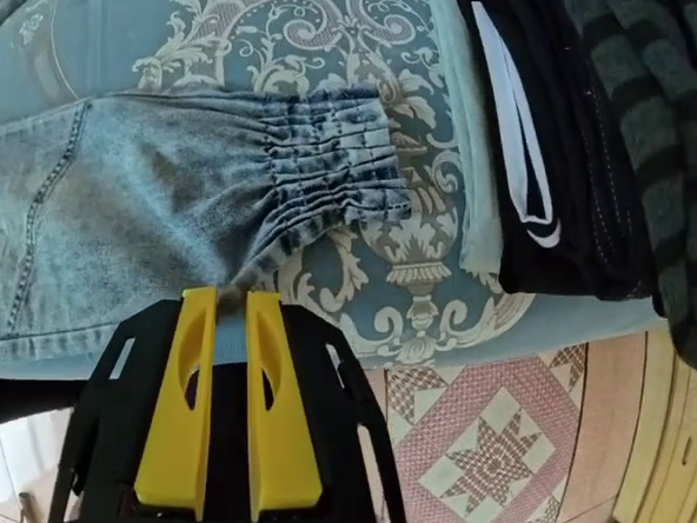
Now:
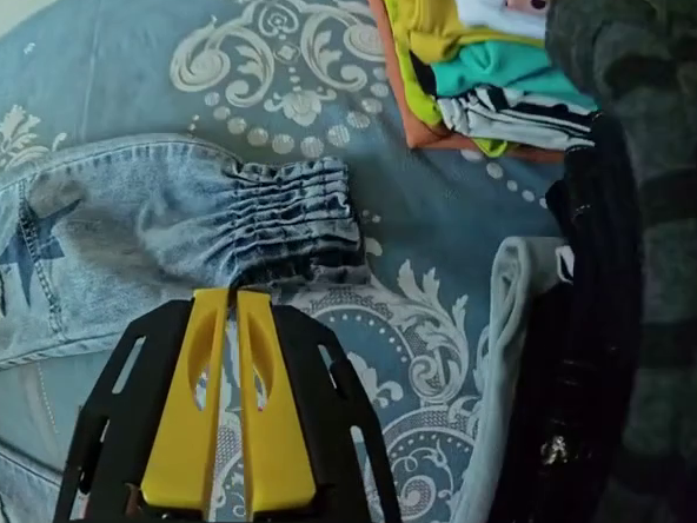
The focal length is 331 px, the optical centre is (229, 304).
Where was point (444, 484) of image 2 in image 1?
[419, 23]
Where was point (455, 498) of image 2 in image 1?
[434, 35]
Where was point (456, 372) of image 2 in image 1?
out of view
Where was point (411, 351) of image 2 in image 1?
out of view
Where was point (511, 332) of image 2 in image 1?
out of view
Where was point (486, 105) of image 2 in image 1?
out of view
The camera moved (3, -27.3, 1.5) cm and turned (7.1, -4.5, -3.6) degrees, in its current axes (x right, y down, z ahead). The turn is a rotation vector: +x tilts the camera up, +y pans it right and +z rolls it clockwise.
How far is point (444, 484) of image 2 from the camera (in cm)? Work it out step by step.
In image 1: (419, 23)
Lens distortion: too large to triangulate
Depth ≈ 15.5 cm
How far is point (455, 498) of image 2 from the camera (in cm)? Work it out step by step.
In image 1: (434, 35)
Lens distortion: too large to triangulate
Depth ≈ 15.2 cm
